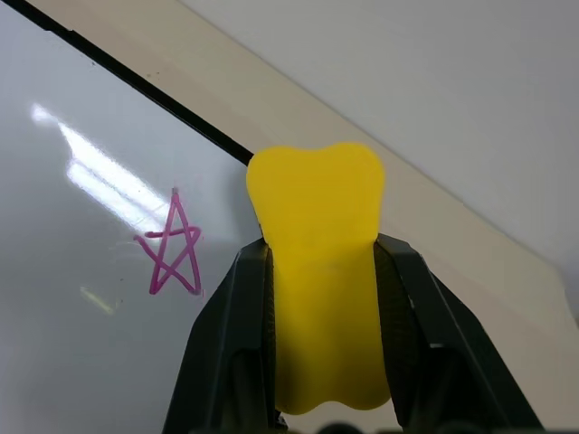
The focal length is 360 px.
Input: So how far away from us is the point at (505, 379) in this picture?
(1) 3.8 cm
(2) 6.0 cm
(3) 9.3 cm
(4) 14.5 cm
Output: (2)
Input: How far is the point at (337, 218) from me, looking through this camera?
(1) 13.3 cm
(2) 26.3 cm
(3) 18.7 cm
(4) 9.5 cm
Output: (4)
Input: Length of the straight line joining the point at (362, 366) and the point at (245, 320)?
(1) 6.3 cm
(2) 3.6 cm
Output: (2)
